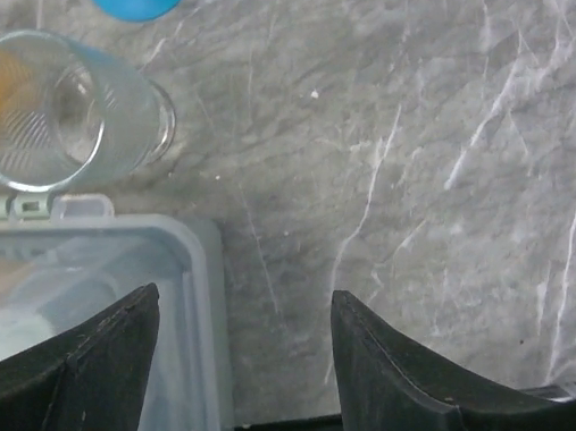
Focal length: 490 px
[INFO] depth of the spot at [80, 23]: 12.2 inches
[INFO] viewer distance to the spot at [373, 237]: 12.4 inches
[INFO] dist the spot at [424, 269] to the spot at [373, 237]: 1.5 inches
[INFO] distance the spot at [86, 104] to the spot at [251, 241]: 5.4 inches
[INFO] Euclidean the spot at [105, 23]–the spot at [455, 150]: 9.1 inches
